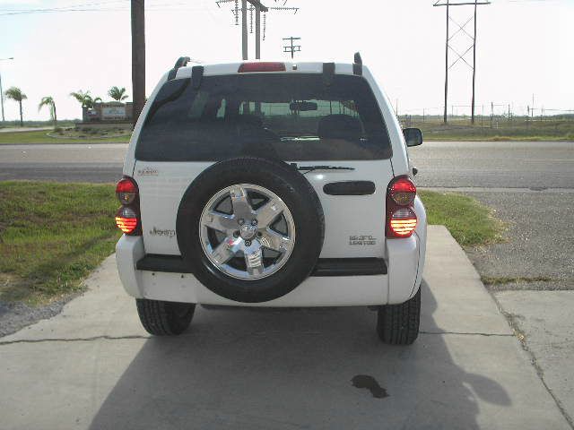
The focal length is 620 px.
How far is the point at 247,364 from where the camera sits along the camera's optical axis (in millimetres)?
3992

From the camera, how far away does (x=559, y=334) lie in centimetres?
438

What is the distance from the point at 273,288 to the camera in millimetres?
3418

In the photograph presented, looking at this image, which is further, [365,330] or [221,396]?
[365,330]

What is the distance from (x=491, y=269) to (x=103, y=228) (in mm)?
4990

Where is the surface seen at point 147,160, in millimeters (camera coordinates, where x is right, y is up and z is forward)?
(-855, 333, 3777)

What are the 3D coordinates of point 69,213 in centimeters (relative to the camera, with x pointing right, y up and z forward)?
(-318, 2, 902)

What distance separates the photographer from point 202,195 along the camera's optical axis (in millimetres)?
3404

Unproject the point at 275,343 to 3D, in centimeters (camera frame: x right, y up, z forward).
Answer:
(-8, -91, 436)

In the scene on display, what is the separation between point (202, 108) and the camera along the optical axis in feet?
12.7

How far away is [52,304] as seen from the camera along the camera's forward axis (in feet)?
17.3

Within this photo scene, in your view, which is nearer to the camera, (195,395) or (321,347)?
(195,395)

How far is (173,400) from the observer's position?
348 cm

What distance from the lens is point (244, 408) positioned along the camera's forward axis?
3371mm

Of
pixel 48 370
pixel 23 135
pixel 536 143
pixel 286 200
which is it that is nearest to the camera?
pixel 286 200

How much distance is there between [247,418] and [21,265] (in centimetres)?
398

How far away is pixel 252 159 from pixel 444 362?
71.6 inches

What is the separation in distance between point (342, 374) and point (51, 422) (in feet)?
5.52

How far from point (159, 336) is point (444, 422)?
7.21 feet

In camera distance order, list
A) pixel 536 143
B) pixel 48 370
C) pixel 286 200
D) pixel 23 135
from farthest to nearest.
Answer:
pixel 23 135, pixel 536 143, pixel 48 370, pixel 286 200

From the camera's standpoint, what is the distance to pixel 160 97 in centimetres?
397

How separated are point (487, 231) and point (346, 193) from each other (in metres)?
4.76
